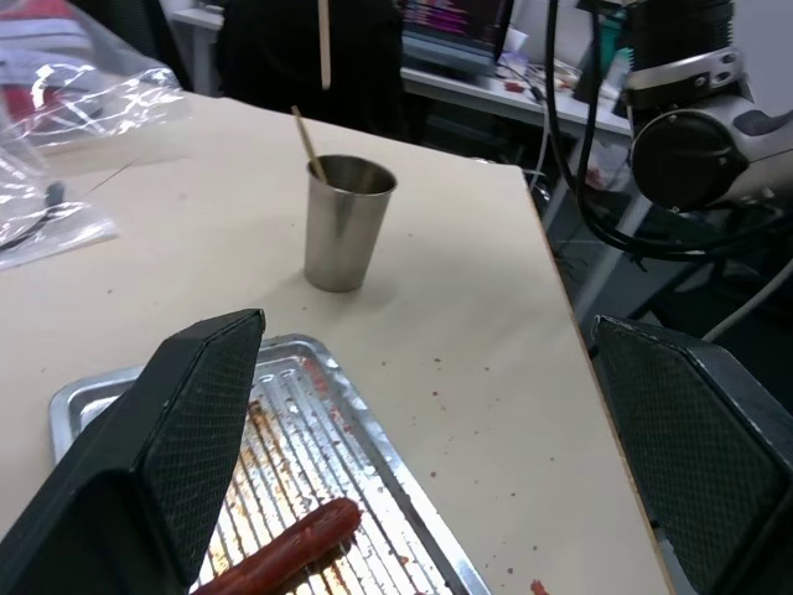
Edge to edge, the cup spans 5.2 cm.
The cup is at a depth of 33.7 cm.
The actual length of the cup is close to 10.2 cm.
